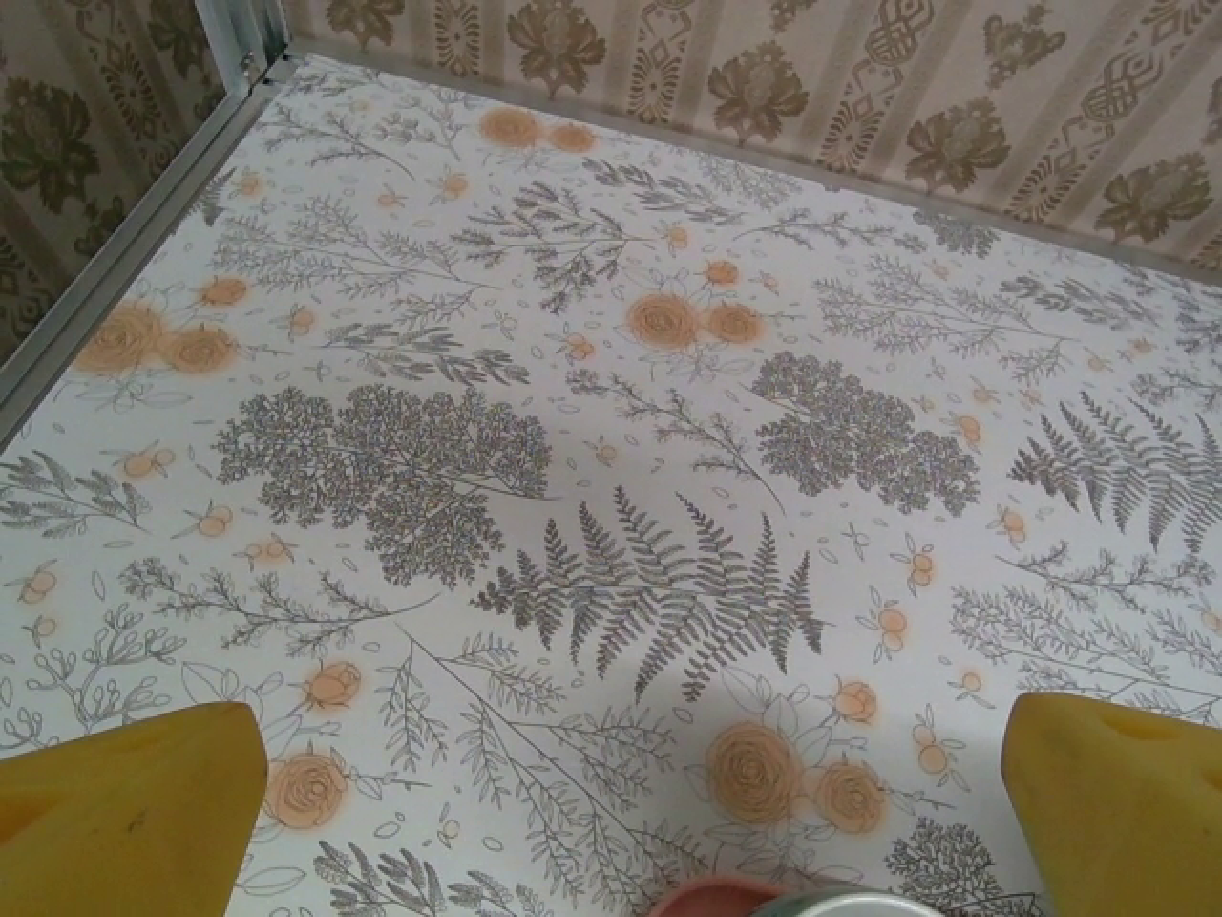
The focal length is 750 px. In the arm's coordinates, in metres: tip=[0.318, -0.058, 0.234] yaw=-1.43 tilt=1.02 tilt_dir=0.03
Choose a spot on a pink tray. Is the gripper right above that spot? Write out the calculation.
Pink tray: at (722, 889)
Going straight down, the gripper lands at: (535, 860)
Offset right in the image ≈ 0.069 m
Offset up in the image ≈ -0.010 m
Image right, in the arm's axes = (cos(yaw), sin(yaw)) = (cos(-1.43), sin(-1.43)) = (0.140, -0.990)
Image up, in the arm's axes = (-sin(yaw), cos(yaw)) = (0.990, 0.140)
Move = offset right × image right + offset up × image up = 0.069 × (0.140, -0.990) + (-0.010) × (0.990, 0.140) = (0.000, -0.070) m
Target = tip + move = (0.318, -0.058) + (0.000, -0.070) = (0.318, -0.128) m
Length of the move = √(0.000² + (-0.070)²) = 0.070 m
Lined up (within 0.02 m)? 0.070 ≥ 0.02, so no
